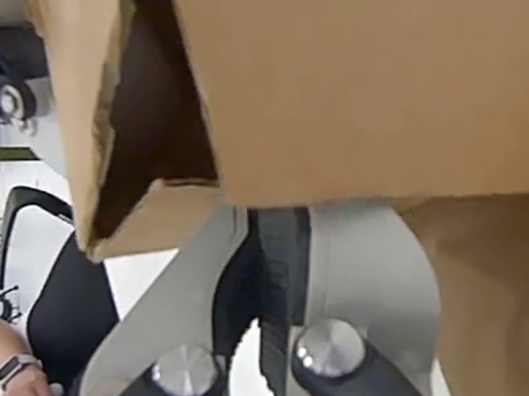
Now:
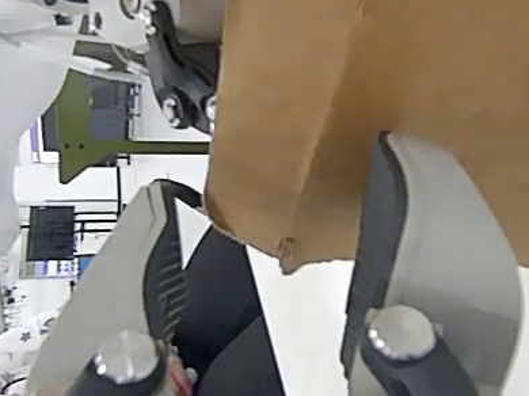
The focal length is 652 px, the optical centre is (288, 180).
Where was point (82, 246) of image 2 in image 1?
out of view
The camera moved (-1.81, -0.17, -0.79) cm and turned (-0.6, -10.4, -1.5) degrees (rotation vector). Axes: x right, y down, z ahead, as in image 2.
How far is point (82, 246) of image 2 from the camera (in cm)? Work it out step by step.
Match in image 1: out of view, so can't triangulate
Estimated depth ~ 561.0 cm
